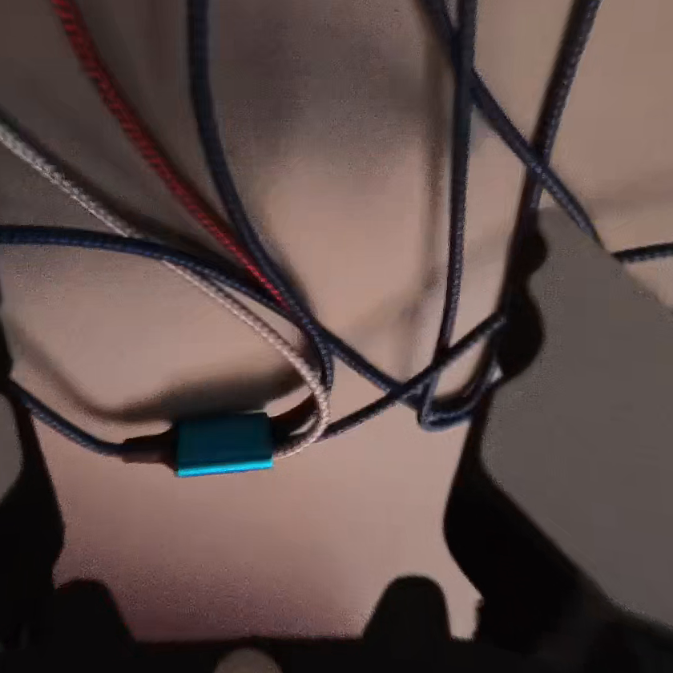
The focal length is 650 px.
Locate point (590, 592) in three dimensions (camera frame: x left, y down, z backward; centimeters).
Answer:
(-2.3, 2.3, -6.8)

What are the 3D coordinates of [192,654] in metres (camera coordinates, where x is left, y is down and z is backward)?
(0.012, 0.025, -0.056)

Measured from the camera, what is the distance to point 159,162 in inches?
4.96

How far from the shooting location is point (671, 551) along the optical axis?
0.238 feet

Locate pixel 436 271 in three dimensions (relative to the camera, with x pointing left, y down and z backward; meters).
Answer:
(-0.023, -0.018, -0.168)

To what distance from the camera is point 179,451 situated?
0.176m

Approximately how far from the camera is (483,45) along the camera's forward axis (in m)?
0.130

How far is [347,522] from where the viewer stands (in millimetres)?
232

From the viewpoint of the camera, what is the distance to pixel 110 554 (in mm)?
214

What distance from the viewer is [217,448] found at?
0.178 m

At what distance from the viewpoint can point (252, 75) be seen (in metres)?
0.122

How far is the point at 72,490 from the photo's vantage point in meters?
0.190
